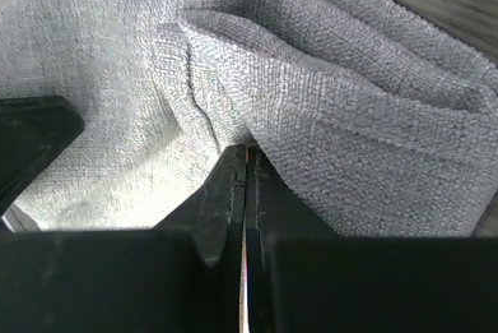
Am I, at my fingertips, closer than 1 inch to the cloth at pixel [223, 37]? (Y/N)
Answer: N
